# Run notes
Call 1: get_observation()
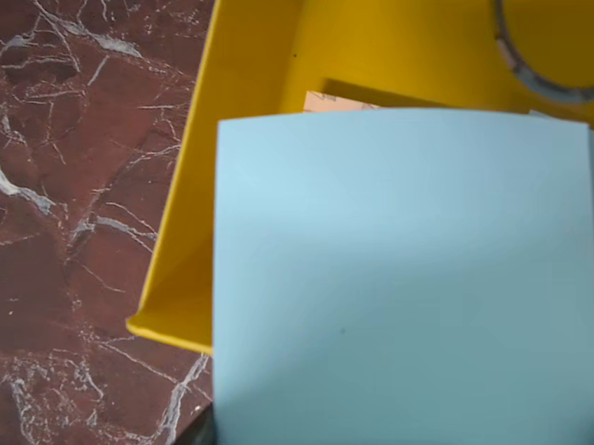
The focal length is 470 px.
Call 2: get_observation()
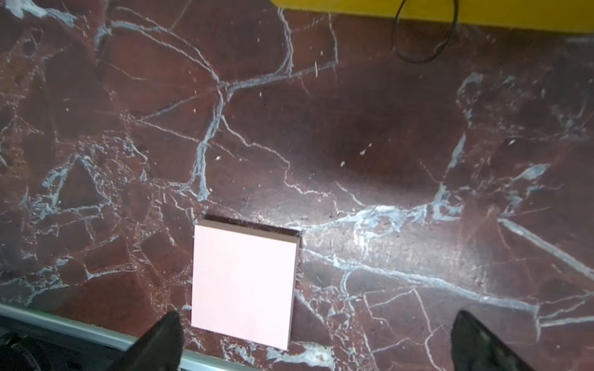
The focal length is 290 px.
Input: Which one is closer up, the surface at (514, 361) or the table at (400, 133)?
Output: surface at (514, 361)
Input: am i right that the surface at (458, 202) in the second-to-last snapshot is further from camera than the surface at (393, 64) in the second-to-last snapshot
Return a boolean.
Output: False
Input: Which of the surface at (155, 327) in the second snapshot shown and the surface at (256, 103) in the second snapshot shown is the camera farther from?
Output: surface at (256, 103) in the second snapshot shown
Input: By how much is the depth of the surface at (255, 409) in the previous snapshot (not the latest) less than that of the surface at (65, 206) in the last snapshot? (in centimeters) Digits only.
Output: 16.6
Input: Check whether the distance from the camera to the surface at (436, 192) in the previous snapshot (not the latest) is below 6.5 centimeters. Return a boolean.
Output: False
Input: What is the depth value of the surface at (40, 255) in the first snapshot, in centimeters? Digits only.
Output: 34.1
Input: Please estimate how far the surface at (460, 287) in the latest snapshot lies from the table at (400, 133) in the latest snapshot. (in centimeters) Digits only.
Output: 10.3
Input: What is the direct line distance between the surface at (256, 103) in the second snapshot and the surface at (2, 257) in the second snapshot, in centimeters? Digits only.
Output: 28.0
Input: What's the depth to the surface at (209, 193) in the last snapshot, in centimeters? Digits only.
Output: 22.1
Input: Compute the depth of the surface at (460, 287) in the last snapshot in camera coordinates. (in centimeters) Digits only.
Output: 18.8
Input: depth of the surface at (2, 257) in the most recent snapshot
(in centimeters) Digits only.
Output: 28.6
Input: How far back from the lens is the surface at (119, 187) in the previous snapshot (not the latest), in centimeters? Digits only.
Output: 32.3
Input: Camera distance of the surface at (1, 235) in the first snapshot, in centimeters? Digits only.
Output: 35.2
